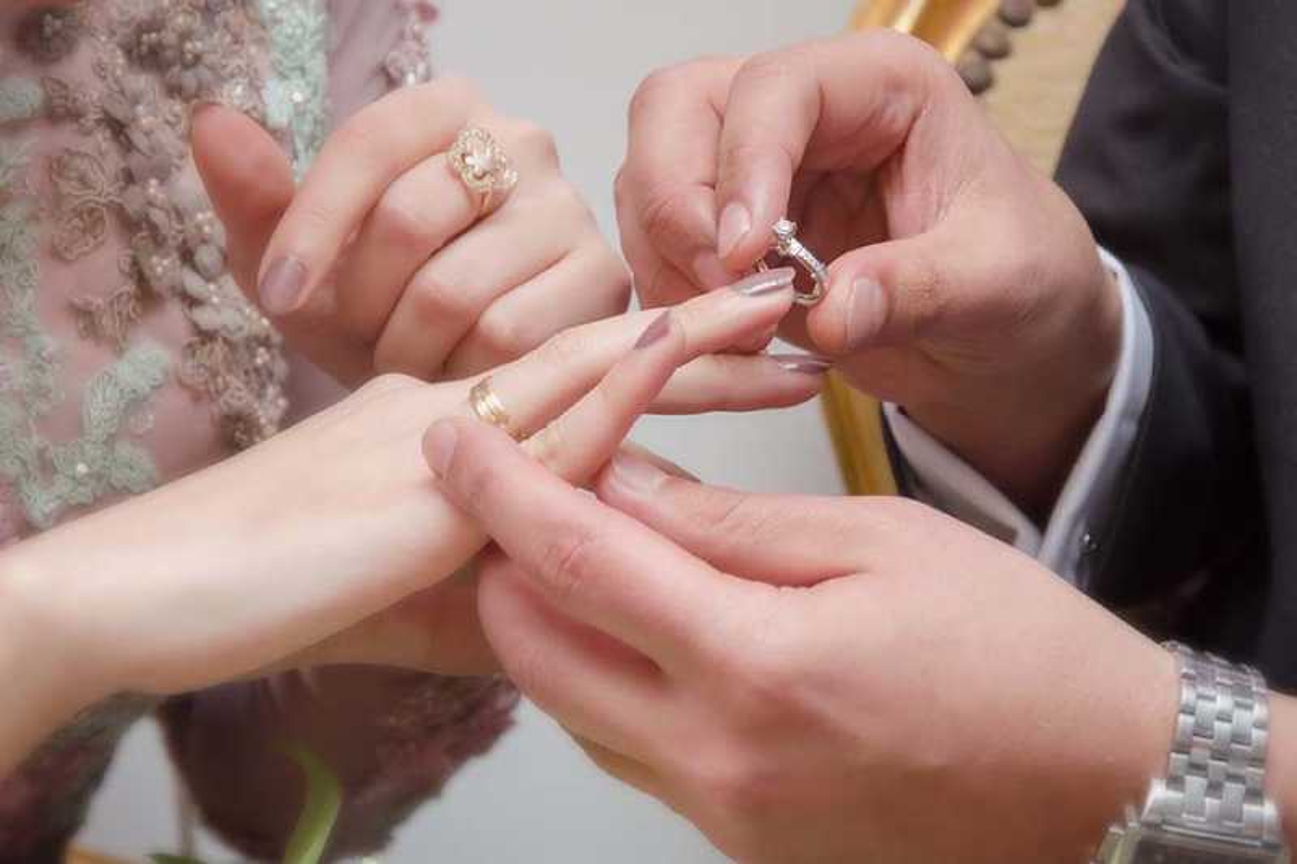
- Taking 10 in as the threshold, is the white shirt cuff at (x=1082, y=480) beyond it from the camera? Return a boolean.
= True
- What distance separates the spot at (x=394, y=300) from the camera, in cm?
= 39.9
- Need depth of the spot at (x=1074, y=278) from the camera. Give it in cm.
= 41.0
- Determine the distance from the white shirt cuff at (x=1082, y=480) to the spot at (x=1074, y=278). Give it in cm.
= 5.2
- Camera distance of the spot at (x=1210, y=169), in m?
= 0.472
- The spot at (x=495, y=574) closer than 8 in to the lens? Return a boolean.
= False
